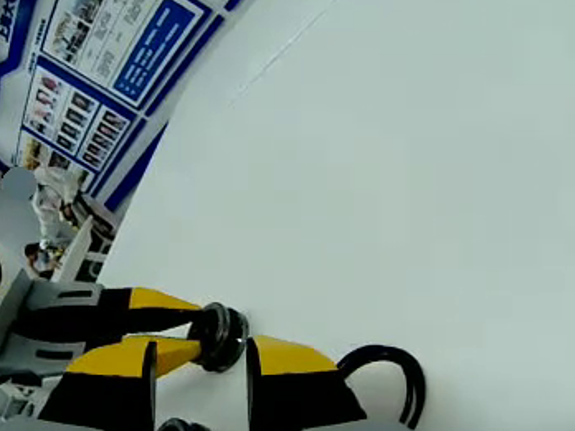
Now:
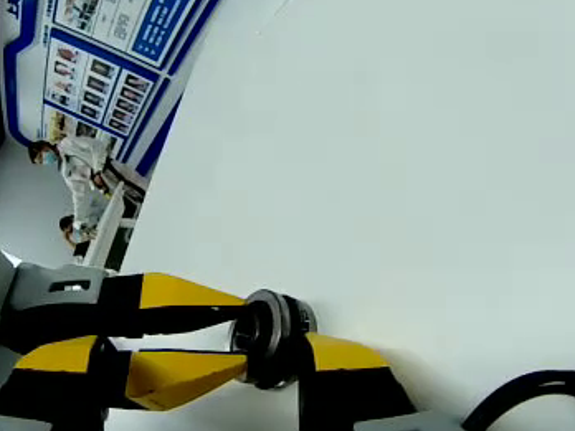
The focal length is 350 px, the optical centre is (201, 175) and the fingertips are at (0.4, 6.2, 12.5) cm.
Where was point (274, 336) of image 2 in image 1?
[218, 332]
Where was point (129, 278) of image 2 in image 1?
[121, 290]
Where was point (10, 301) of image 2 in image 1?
[26, 302]
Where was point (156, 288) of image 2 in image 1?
[140, 297]
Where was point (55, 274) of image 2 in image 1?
[61, 285]
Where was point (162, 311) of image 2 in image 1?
[144, 310]
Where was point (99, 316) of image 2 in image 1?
[97, 315]
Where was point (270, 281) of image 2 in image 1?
[220, 295]
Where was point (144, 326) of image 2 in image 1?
[134, 323]
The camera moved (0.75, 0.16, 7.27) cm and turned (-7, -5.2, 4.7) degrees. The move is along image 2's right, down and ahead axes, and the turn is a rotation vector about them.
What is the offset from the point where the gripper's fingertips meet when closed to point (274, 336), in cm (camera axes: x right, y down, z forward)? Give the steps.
In image 1: (218, 332)
Lens distortion: large, but it has little effect on this depth
Without the rotation = (218, 332) rotated by (7, 5.2, -4.7) degrees = (259, 281)
Disparity in y = 281 - 336 = -55 px
Pixels from centre = 281 - 175 = 106 px
Depth = (focal length * move down - pixels from centre * move ahead) / disparity = (350 * 0.16 - 106 * 7.27) / (-55) = (56 - 770.62) / (-55) = -714.62 / (-55) = 13.0 cm
Right of the camera ~ 2.9 cm
Down from the camera ~ 6.6 cm
Offset = (right, down, depth) - fingertips = (2.9, 6.6, 13.0) - (0.4, 6.2, 12.5) = (2.5, 0.4, 0.5) cm
Between the fingers? maybe
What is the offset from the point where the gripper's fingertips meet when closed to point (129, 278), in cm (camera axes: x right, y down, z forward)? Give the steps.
In image 1: (121, 290)
Lens distortion: small
Without the rotation = (121, 290) rotated by (7, 5.2, -4.7) degrees = (163, 247)
Disparity in x = 163 - 129 = 34 px
Pixels from centre = 163 - 201 = -38 px
Depth = (focal length * move right - pixels from centre * move ahead) / disparity = (350 * 0.75 - (-38) * 7.27) / 34 = (262.5 - (-276.26)) / 34 = 538.76 / 34 = 15.8 cm
Right of the camera ~ -3.4 cm
Down from the camera ~ 4.8 cm
Offset = (right, down, depth) - fingertips = (-3.4, 4.8, 15.8) - (0.4, 6.2, 12.5) = (-3.8, -1.4, 3.3) cm
Between the fingers? no
